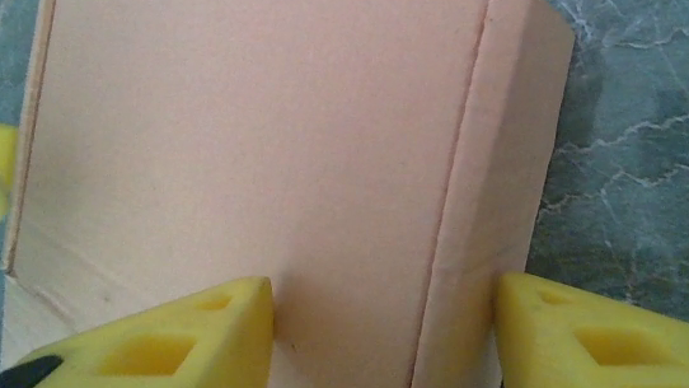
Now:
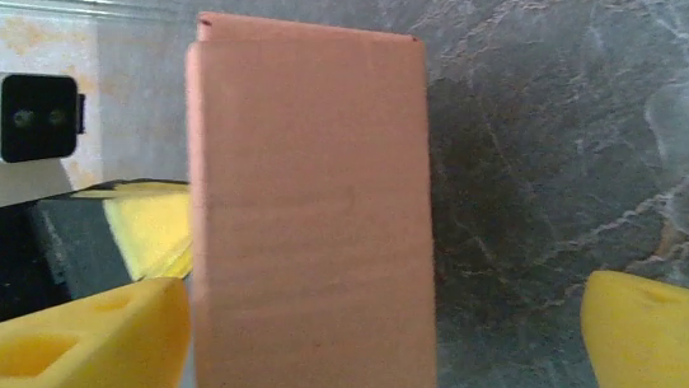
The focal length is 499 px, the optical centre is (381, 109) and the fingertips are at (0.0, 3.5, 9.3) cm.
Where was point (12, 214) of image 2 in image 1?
out of view
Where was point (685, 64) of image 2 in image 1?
[578, 48]
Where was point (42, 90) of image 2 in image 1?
out of view
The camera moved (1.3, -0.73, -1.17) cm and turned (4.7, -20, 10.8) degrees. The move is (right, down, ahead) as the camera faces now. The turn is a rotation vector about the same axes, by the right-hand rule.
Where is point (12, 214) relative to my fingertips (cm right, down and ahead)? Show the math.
In image 1: out of view, so can't triangulate
Depth by eye ≈ 21.8 cm
Right of the camera ≈ -16.4 cm
Down from the camera ≈ 4.7 cm
Offset = (right, down, depth) − fingertips = (-16.4, 4.7, 21.8) − (0.0, 3.5, 9.3) = (-16.4, 1.2, 12.5) cm
Would the fingertips close on that exact spot? no
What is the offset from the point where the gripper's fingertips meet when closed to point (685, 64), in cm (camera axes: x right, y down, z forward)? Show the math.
In image 1: (578, 48)
Lens distortion: small
Without the rotation = (578, 48) rotated by (-4.7, 20, -10.8) degrees = (802, 17)
Parallax in x = 802 − 685 = 117 px
Pixels from centre = 802 − 381 = 421 px
Depth = (focal length × move right − pixels from centre × move ahead) / parallax = (499 × 1.3 − 421 × (-1.17)) / 117 = (648.7 − (-492.57)) / 117 = 1141.27 / 117 = 9.8 cm
Right of the camera = (x − centre x) × depth / focal length = (685 − 381) × 9.8 / 499 = 6.0 cm
Down from the camera = (y − centre y) × depth / focal length = (64 − 109) × 9.8 / 499 = -0.9 cm
Offset = (right, down, depth) − fingertips = (6.0, -0.9, 9.8) − (0.0, 3.5, 9.3) = (6.0, -4.4, 0.5) cm
Would the fingertips close on that exact spot? no
